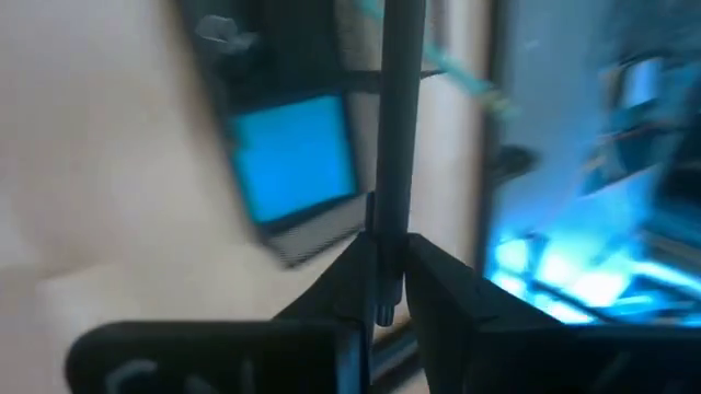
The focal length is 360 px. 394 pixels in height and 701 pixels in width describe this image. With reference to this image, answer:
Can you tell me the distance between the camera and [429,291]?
0.078 metres

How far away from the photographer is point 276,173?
0.247m

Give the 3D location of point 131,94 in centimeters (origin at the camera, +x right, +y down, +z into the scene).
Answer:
(-11.9, -5.6, 19.4)

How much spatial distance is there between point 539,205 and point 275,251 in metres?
2.417

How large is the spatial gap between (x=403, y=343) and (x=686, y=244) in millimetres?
4650

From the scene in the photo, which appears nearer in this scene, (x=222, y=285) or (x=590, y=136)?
(x=222, y=285)

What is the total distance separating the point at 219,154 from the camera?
0.231m

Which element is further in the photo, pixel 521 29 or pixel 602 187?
pixel 602 187

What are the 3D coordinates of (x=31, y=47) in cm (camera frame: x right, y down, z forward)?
(-14.9, -7.0, 16.6)

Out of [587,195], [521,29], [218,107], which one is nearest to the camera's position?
[218,107]

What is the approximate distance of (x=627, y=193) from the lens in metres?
3.161

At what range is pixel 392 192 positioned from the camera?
95 mm

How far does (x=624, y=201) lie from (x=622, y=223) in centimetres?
28.1

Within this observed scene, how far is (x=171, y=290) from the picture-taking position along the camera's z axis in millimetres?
238

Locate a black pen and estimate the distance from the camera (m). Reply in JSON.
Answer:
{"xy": [393, 164], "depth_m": 0.093}

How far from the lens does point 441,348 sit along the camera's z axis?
0.236ft

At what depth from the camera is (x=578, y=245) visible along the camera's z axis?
2888 millimetres

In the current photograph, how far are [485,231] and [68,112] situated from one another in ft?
1.337
